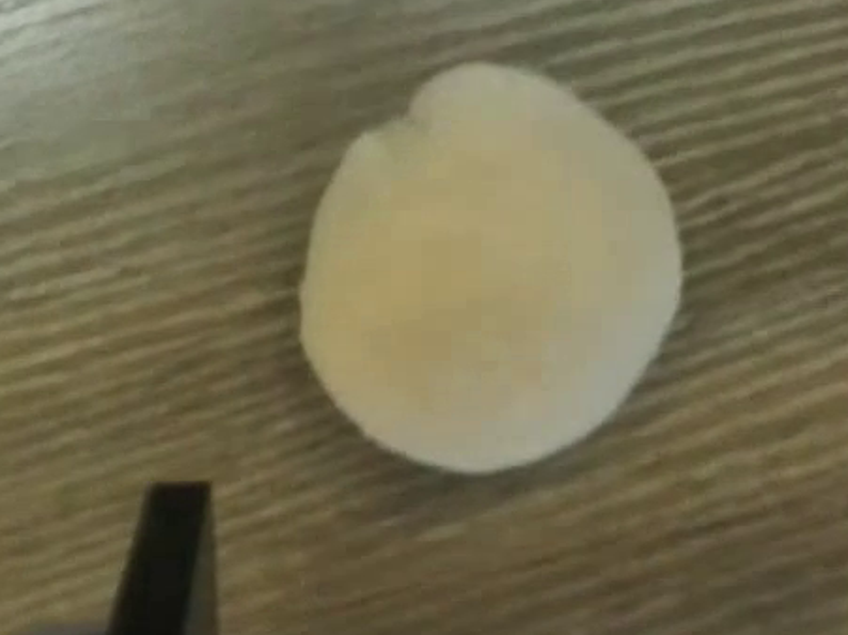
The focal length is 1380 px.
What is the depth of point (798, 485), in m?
0.210
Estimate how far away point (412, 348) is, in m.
0.206
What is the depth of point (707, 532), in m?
0.211
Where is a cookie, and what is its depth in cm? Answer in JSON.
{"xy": [487, 273], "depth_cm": 20.4}
